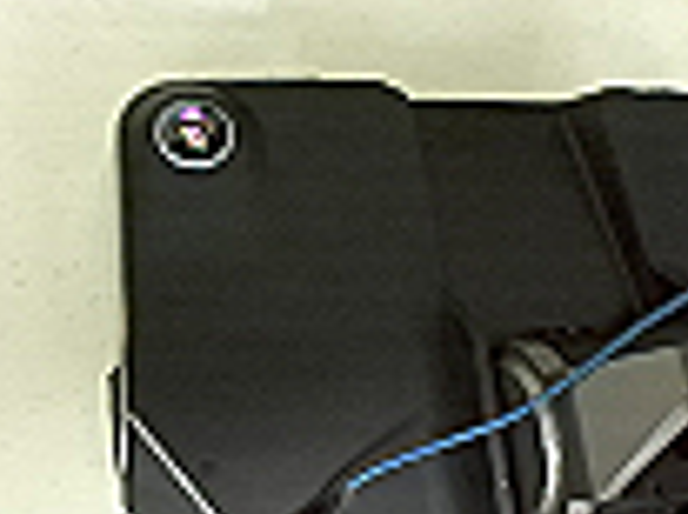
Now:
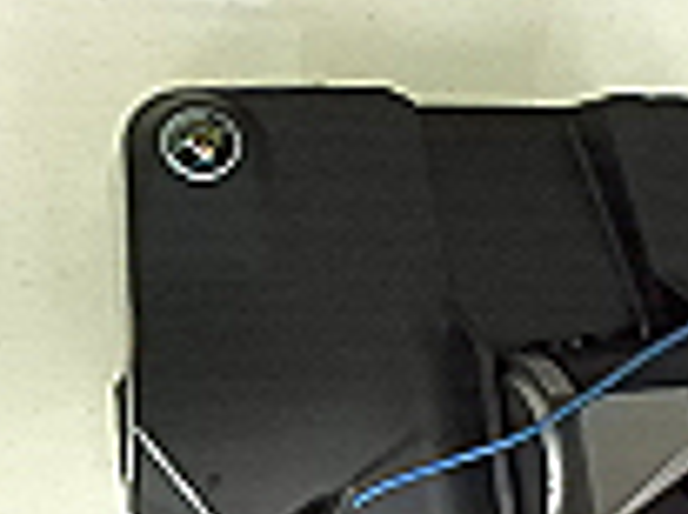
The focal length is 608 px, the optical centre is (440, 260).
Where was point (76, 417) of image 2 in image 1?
[71, 415]
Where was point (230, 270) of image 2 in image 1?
[224, 257]
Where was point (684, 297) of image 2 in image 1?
[677, 283]
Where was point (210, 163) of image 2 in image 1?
[203, 153]
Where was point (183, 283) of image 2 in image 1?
[177, 270]
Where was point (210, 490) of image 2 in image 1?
[204, 477]
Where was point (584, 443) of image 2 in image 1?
[577, 414]
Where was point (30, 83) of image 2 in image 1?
[26, 84]
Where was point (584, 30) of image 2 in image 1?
[577, 31]
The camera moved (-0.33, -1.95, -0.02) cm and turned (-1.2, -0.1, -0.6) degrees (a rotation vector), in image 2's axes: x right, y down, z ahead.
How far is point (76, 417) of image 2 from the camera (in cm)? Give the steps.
In image 1: (71, 415)
Lens distortion: small
Without the rotation = (71, 415) rotated by (1.2, 0.1, 0.6) degrees = (73, 398)
Parallax in y = 398 − 417 = -19 px
Pixels from centre = 398 − 260 = 138 px
Depth = (focal length × move down − pixels from centre × move ahead) ÷ parallax = (608 × (-1.95) − 138 × (-0.02)) ÷ (-19) = (-1185.6 − (-2.76)) ÷ (-19) = -1182.84 ÷ (-19) = 62.3 cm
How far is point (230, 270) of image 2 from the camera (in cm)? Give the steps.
In image 1: (224, 257)
Lens distortion: small
Without the rotation = (224, 257) rotated by (1.2, 0.1, 0.6) degrees = (225, 242)
Parallax in y = 242 − 270 = -28 px
Pixels from centre = 242 − 260 = -18 px
Depth = (focal length × move down − pixels from centre × move ahead) ÷ parallax = (608 × (-1.95) − (-18) × (-0.02)) ÷ (-28) = (-1185.6 − 0.36) ÷ (-28) = -1185.96 ÷ (-28) = 42.4 cm
